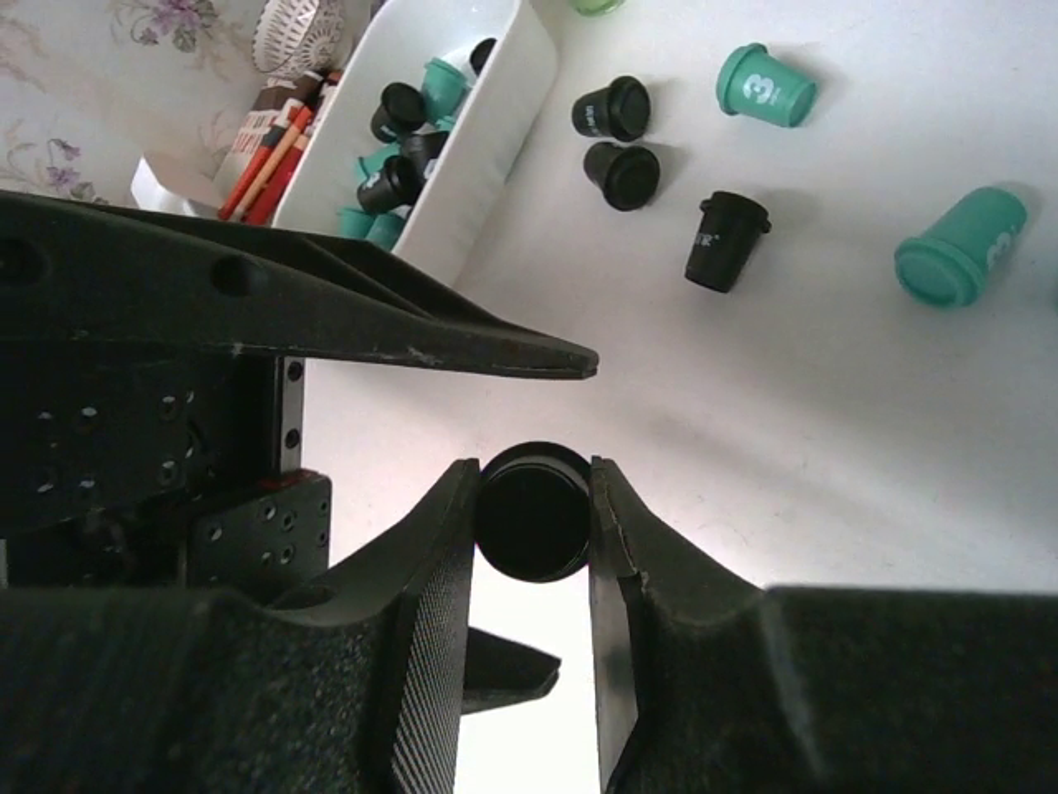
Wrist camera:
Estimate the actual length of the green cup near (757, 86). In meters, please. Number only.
0.049
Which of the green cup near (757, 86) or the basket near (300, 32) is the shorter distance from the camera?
green cup
